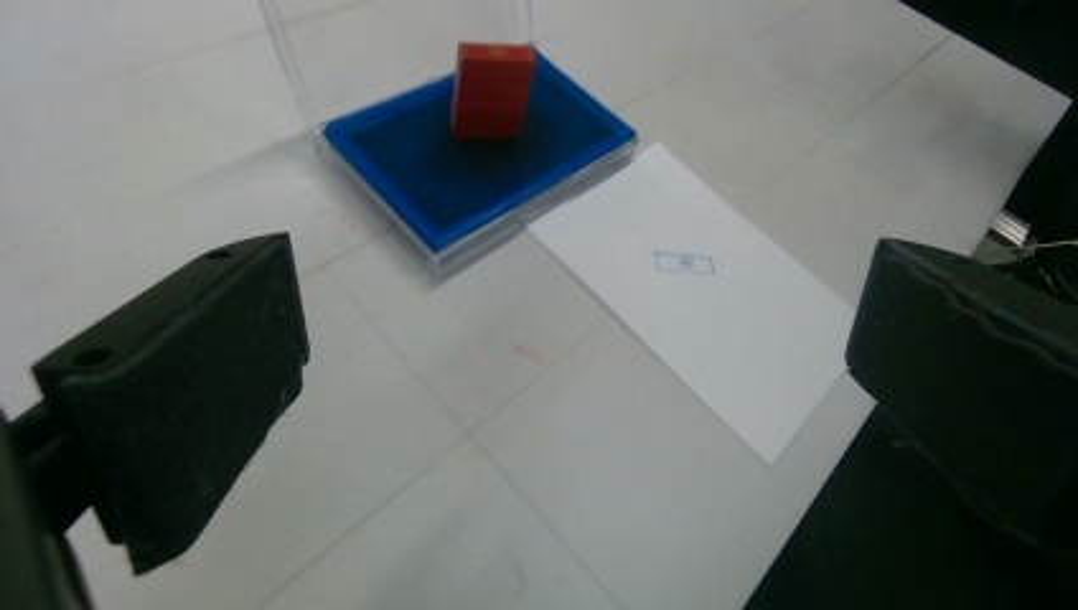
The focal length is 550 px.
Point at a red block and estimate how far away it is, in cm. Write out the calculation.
Pixel: (497, 67)
Edge pixels: (490, 137), (496, 46)
Span in pixels = √((496 - 490)² + (137 - 46)²) = 91 px
Real span ≈ 4.2 cm
Distance = focal length · real span / span in pixels = 550 · 4.2 / 91 = 25.4 cm
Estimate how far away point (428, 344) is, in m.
0.215
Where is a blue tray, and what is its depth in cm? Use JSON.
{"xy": [451, 184], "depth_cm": 24.4}
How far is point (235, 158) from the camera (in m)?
0.245
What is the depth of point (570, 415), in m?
0.212
